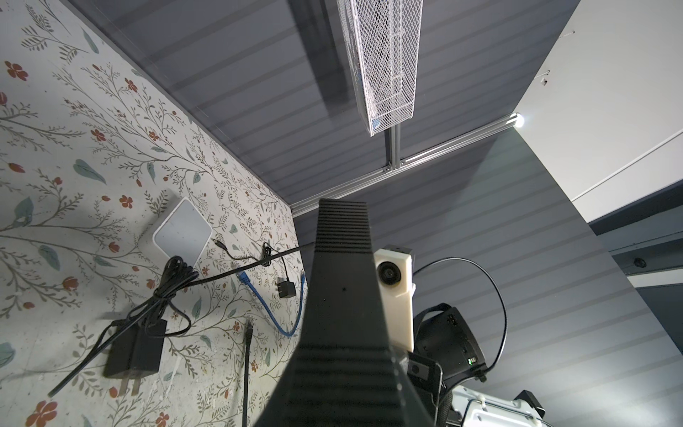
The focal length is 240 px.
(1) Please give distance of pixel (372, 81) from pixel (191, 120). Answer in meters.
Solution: About 0.374 meters, straight-line.
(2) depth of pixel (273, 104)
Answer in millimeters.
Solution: I'd say 580 millimeters.
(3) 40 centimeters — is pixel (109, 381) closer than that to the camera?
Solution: yep
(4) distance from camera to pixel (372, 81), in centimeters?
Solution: Depth: 44.4 centimeters.
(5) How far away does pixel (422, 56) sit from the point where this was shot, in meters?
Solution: The depth is 0.583 meters.
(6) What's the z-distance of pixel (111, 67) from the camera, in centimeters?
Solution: Roughly 34.5 centimeters from the viewpoint.
